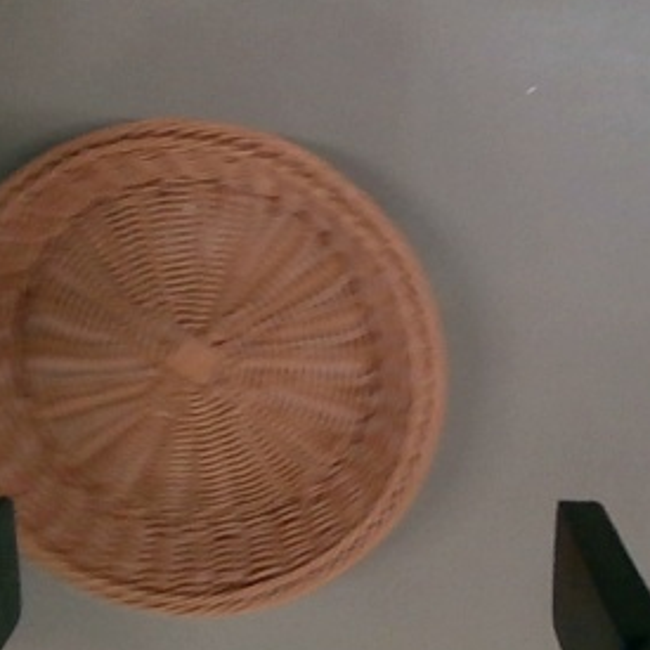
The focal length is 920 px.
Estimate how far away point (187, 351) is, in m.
0.556
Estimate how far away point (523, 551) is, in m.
0.592
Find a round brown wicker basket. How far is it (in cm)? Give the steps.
Position in the image: (183, 343)
Endpoints: (18, 173), (360, 555)
Apparent size = sqrt((360 - 18)**2 + (555 - 173)**2) = 513 px
Actual size ~ 29.2 cm
Depth = focal length * actual size / apparent size = 920 * 29.2 / 513 = 52.4 cm
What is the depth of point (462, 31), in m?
0.535
